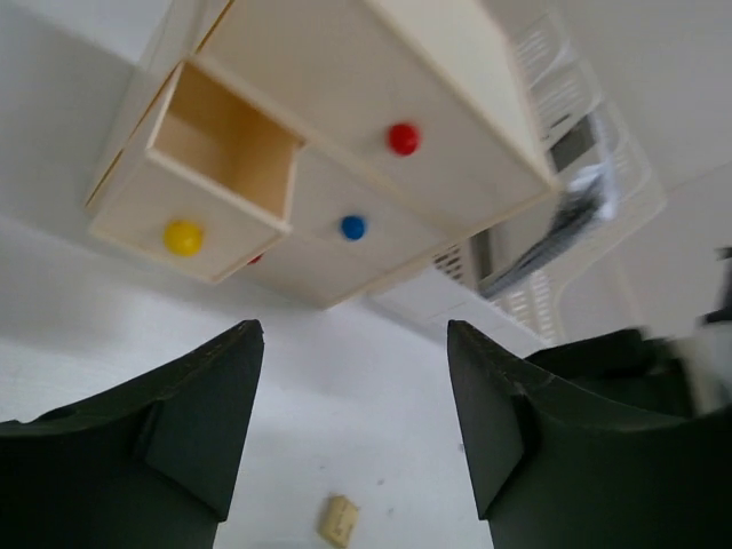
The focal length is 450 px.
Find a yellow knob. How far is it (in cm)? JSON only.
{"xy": [184, 235], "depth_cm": 21.7}
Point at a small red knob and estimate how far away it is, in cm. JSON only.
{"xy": [405, 137], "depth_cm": 25.3}
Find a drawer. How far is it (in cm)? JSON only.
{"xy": [328, 193], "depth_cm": 30.3}
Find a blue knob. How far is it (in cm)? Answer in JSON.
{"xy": [355, 225], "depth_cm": 32.3}
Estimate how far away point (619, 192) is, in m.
0.670
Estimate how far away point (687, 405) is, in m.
0.229
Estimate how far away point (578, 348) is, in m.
0.270
